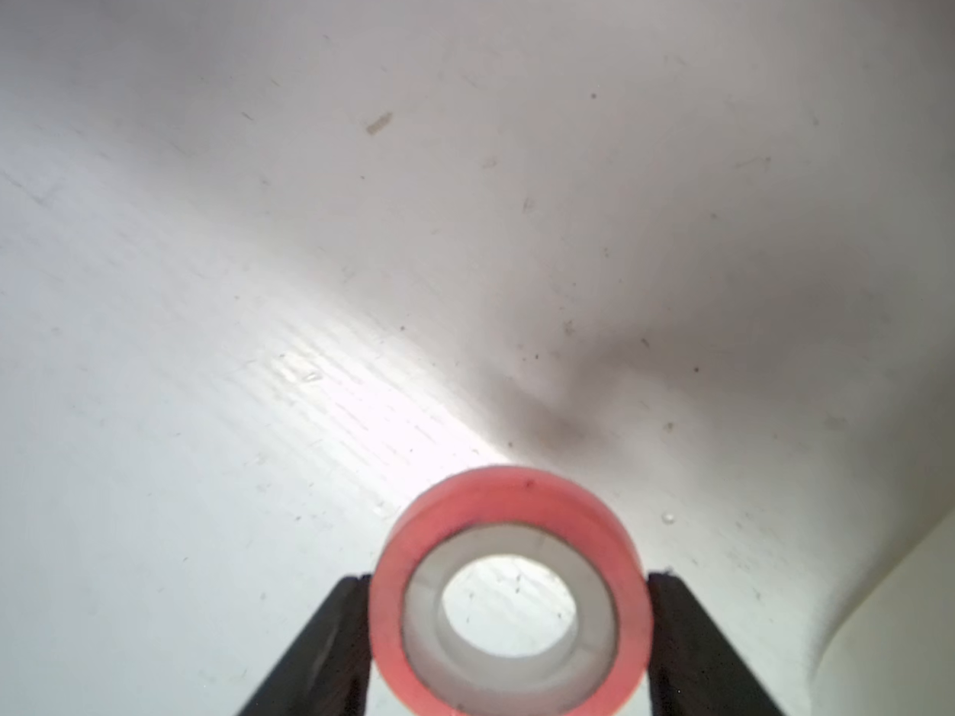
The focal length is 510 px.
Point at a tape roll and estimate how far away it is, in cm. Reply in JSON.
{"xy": [515, 702], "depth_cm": 8.6}
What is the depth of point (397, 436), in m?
0.143
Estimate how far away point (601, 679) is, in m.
0.084
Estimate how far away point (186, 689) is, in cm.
16.5
